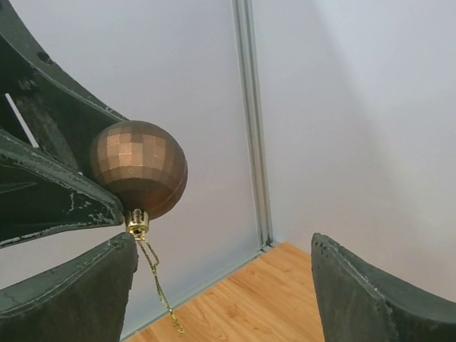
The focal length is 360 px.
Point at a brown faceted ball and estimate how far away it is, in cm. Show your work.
Position in the image: (137, 157)
Edge pixels: (104, 130), (177, 201)
Span in pixels = √((177 - 104)² + (201 - 130)²) = 102 px
Actual span ≈ 4.5 cm
Distance from the camera = focal length × actual span / span in pixels = 360 × 4.5 / 102 = 15.9 cm
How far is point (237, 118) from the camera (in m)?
0.90
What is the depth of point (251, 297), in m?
0.86
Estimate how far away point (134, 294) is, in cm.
86.0
